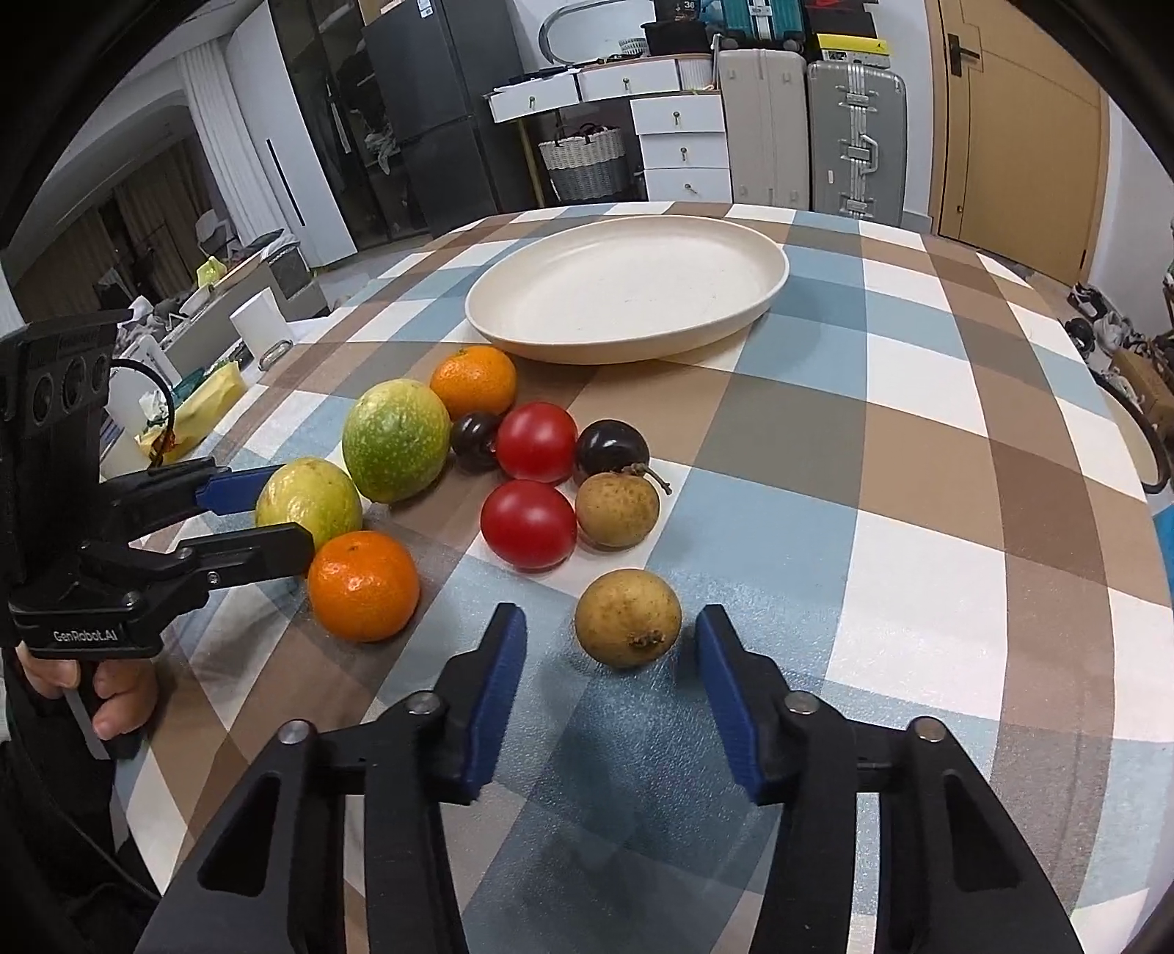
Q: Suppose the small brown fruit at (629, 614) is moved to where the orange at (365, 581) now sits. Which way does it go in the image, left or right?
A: left
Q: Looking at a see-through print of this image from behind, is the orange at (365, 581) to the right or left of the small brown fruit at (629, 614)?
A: right
